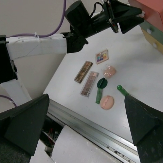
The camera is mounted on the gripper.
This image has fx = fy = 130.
Input: How far should I advance the hand so its fingertips are level with the dark-green compact at <101, 82>?
Output: ~0.293 m
Input: How far left or right of the fingertips is the dark-green compact at <101, 82>?
Output: 0.050 m to the right
